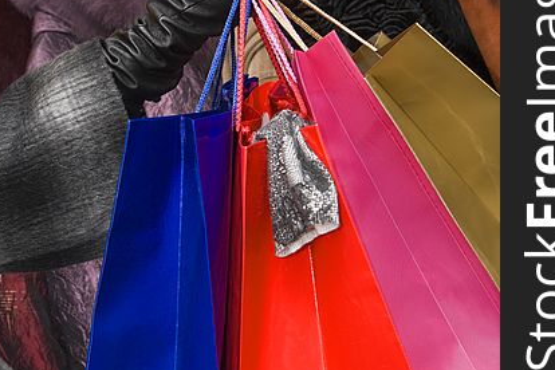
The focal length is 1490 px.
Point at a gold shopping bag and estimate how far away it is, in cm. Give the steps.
Position in the image: (445, 129)
Opposite edges: (400, 35), (499, 282)
Size in pixels = √((499 − 400)² + (282 − 35)²) = 266 px
Actual size ≈ 24.9 cm
Depth = focal length × actual size ÷ size in pixels = 1490 × 24.9 ÷ 266 = 139.5 cm
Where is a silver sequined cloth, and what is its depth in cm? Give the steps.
Position in the image: (296, 187)
Opposite edges: (283, 111), (307, 243)
Size in pixels = √((307 − 283)² + (243 − 111)²) = 134 px
Actual size ≈ 12.3 cm
Depth = focal length × actual size ÷ size in pixels = 1490 × 12.3 ÷ 134 = 136.8 cm
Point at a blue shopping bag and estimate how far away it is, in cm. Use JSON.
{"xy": [168, 258], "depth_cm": 136.7}
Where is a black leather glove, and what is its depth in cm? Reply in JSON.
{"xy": [180, 18], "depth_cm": 144.8}
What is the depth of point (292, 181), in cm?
136.5
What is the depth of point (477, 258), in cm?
134.8
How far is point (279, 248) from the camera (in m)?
1.372
